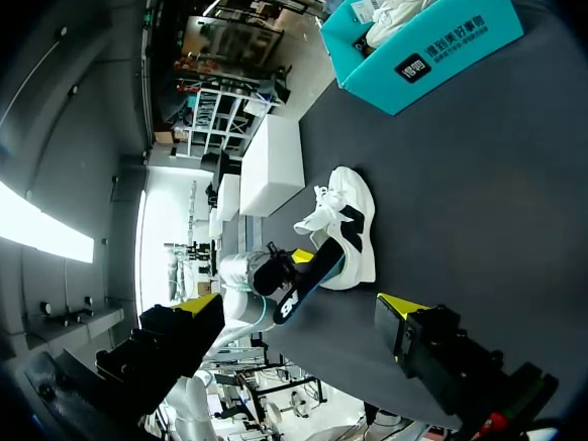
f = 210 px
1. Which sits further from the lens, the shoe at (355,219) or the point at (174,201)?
The point at (174,201)
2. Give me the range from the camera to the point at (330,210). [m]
0.443 metres
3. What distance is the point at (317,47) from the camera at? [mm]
2247 millimetres
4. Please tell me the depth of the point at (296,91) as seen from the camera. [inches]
106.2 inches
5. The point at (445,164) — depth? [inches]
11.6 inches
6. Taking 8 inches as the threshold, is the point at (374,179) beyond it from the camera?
Yes
